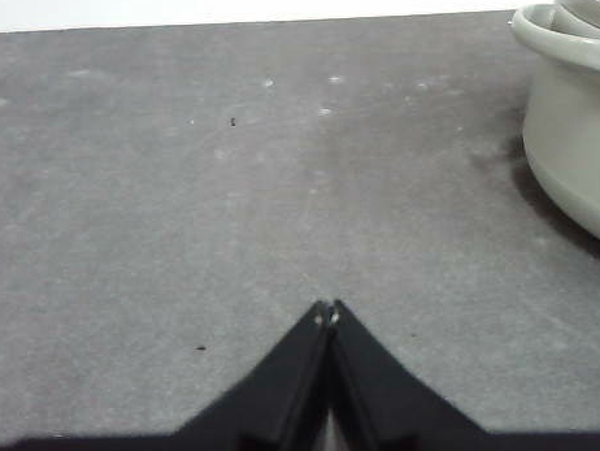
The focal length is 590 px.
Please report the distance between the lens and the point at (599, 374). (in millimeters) Roughly 259mm from the viewpoint.
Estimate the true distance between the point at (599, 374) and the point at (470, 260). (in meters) That's roughly 0.09m.
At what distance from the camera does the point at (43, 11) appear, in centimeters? Estimated at 71cm.
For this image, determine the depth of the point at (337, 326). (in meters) 0.11m from the camera.
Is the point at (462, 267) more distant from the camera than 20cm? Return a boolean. True
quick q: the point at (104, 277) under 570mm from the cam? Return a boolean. True
